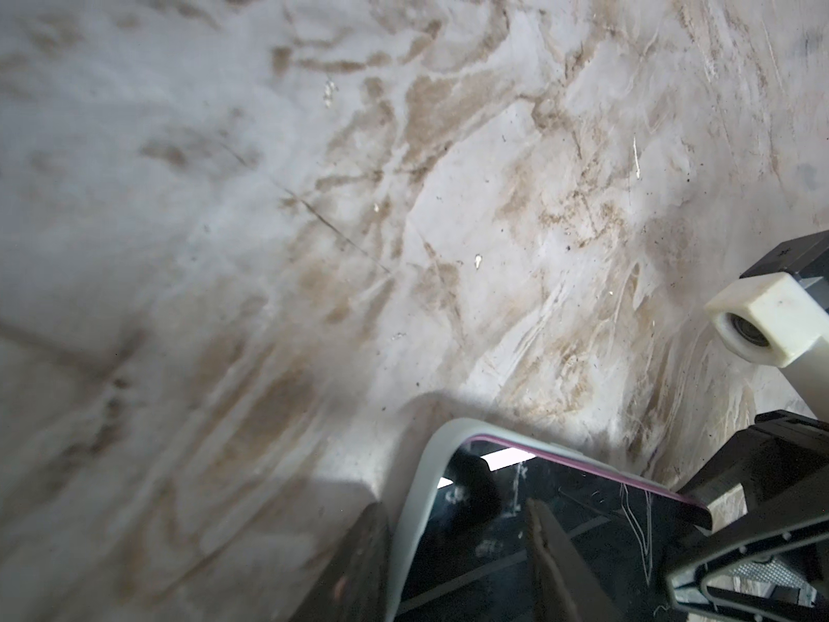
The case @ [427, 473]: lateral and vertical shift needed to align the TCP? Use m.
0.008 metres to the left / 0.010 metres up

